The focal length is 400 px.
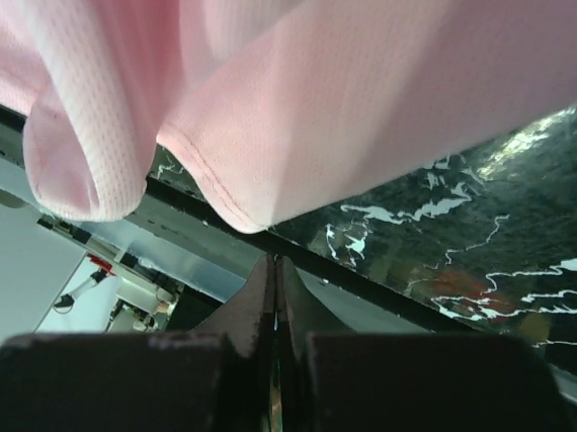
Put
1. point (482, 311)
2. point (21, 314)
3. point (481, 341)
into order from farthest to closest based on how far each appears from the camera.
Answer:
point (21, 314) > point (482, 311) > point (481, 341)

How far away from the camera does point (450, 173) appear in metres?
0.099

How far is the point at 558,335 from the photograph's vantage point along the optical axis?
0.162 meters

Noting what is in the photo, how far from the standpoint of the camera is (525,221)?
0.336 ft

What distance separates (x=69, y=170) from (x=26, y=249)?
250.6 centimetres

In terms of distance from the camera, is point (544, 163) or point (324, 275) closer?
point (544, 163)

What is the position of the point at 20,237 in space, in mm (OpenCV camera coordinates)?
(-1490, 119, 2156)

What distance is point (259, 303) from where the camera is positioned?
0.096 metres

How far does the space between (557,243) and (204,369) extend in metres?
0.107

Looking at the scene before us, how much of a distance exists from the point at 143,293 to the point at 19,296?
1.602 m

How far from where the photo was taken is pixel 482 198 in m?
0.103

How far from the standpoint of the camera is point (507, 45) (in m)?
0.061

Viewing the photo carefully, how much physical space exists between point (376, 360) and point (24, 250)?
2.597m

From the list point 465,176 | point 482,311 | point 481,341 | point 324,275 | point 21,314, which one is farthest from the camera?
point 21,314

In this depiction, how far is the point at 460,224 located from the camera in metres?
0.119

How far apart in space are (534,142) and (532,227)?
35 millimetres

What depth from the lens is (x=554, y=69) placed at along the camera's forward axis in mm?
62

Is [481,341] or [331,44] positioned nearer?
[481,341]

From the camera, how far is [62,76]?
0.060 m

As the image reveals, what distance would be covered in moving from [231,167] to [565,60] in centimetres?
8.9

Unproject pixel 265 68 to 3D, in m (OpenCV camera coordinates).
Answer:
(-0.005, -0.032, 0.085)

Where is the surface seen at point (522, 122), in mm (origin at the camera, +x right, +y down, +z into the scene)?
(43, -17, 72)

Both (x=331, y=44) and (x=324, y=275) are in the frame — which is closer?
(x=331, y=44)
